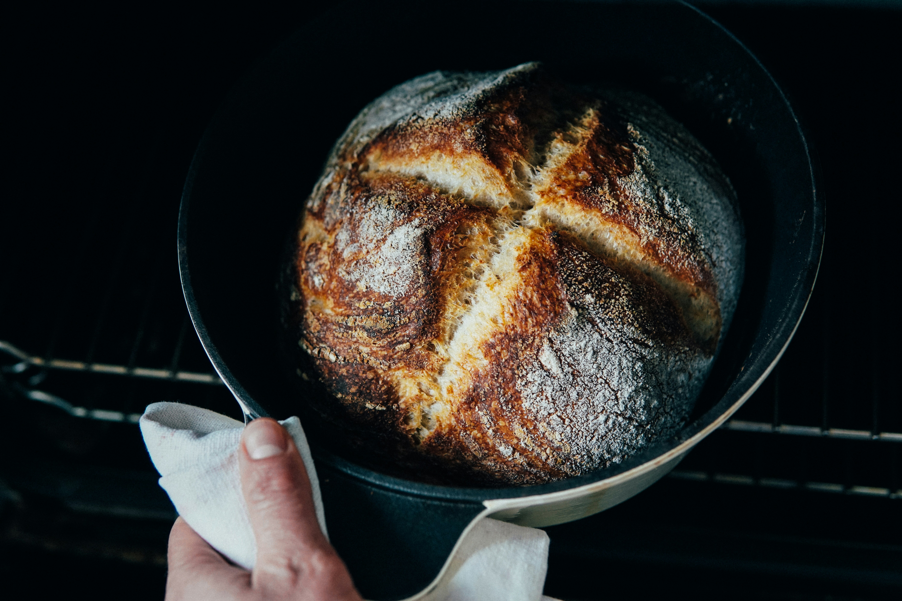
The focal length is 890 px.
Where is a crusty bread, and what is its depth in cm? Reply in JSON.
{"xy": [516, 276], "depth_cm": 38.4}
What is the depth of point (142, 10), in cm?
52.9
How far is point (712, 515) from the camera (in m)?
0.498
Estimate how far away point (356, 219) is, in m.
0.406
